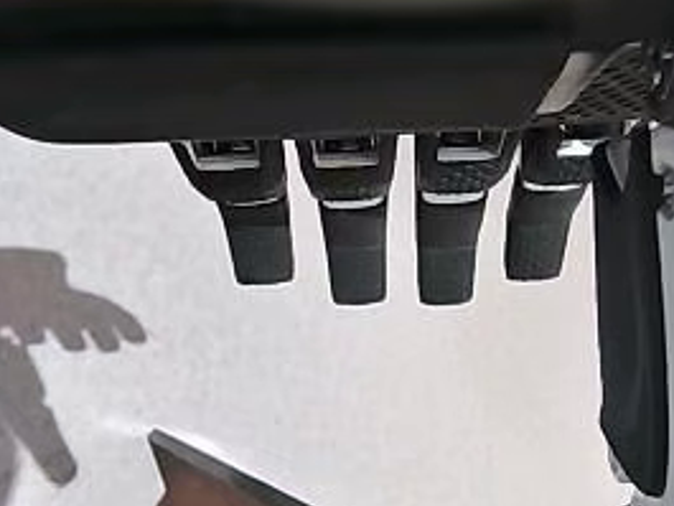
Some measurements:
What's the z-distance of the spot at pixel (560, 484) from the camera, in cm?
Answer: Roughly 79.2 centimeters
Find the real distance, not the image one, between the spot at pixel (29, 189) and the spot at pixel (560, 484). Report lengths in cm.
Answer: Roughly 55.2 centimeters
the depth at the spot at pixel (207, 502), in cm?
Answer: Roughly 58.8 centimeters
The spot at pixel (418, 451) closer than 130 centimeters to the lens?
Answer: Yes
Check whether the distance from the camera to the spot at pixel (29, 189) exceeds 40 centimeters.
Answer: Yes
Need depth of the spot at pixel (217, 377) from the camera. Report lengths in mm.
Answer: Roughly 611 millimeters
